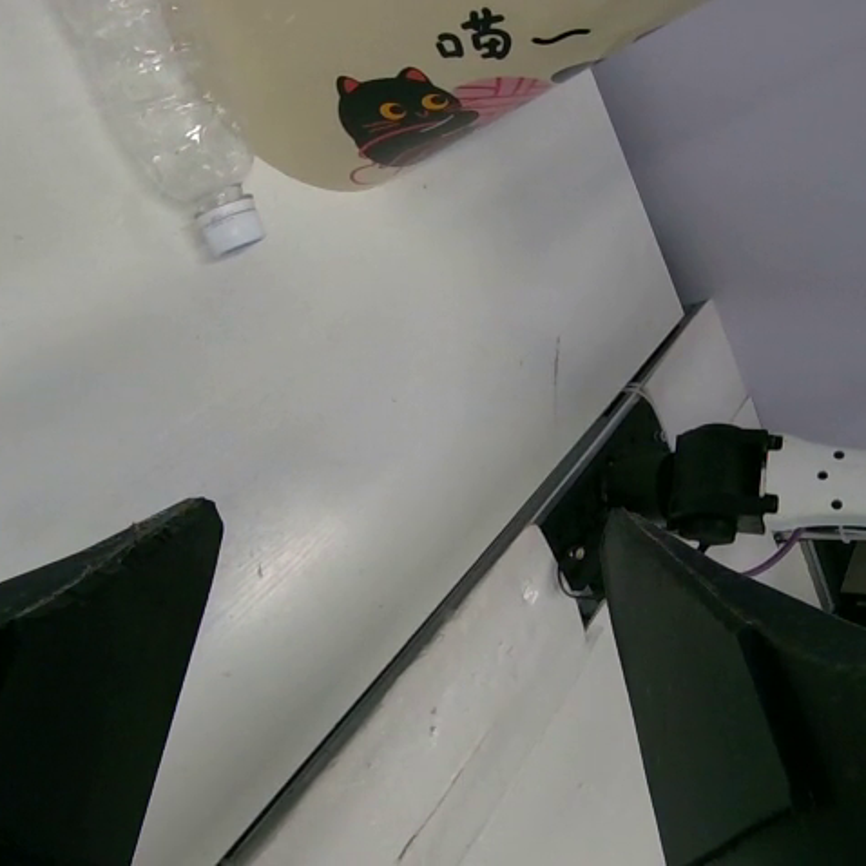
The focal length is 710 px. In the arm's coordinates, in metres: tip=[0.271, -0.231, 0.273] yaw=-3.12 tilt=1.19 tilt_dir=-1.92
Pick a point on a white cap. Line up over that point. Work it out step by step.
White cap: at (229, 227)
Where the gripper would land: (66, 536)
Error right in the image ≈ 0.050 m
Error up in the image ≈ 0.156 m
Image right, in the arm's axes = (cos(yaw), sin(yaw)) = (cos(-3.12), sin(-3.12)) = (-1.000, -0.022)
Image up, in the arm's axes = (-sin(yaw), cos(yaw)) = (0.022, -1.000)
Move = error right * image right + error up * image up = 0.050 * (-1.000, -0.022) + 0.156 * (0.022, -1.000) = (-0.047, -0.157) m
Goal = tip + move = (0.271, -0.231) + (-0.047, -0.157) = (0.224, -0.388) m
Distance to move = sqrt((-0.047)^2 + (-0.157)^2) = 0.164 m
Lined up already (within 0.02 m)? 0.164 >= 0.02, so no
